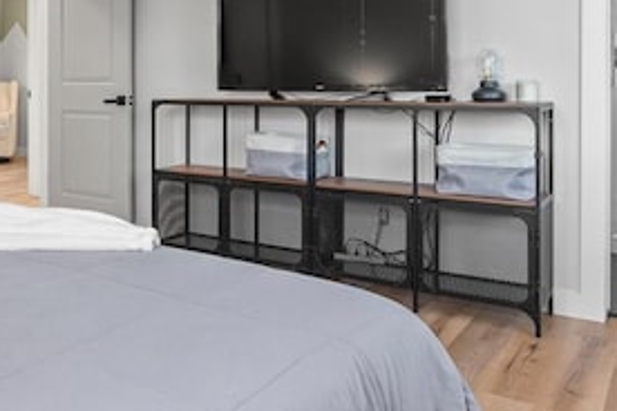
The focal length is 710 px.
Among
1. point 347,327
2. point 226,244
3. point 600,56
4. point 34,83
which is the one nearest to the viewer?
point 347,327

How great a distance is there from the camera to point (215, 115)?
13.4 feet

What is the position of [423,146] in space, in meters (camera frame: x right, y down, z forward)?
(0.54, -0.30, 3.61)

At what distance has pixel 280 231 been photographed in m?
4.03

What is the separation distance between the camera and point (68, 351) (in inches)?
39.8

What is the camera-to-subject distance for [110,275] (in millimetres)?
1418

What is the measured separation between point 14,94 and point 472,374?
693cm

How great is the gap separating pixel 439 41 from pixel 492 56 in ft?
0.78

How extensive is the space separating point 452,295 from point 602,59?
1.18 m

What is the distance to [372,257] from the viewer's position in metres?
3.81

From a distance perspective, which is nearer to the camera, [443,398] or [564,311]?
[443,398]

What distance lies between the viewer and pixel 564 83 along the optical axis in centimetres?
329

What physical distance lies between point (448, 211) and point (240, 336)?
2.47 meters

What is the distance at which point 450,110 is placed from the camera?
319 cm

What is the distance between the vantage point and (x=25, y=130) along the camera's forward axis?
8.43 metres

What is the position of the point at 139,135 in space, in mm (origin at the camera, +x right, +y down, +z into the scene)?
(-1065, -440, 4343)

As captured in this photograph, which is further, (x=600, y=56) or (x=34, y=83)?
(x=34, y=83)

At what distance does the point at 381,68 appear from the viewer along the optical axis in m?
3.48

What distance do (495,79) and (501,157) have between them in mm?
397

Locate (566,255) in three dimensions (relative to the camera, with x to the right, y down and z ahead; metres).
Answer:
(1.09, 0.20, 3.41)

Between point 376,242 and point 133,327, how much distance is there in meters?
2.73

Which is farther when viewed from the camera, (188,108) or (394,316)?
(188,108)

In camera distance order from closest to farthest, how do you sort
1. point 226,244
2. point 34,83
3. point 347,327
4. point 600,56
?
1. point 347,327
2. point 600,56
3. point 226,244
4. point 34,83
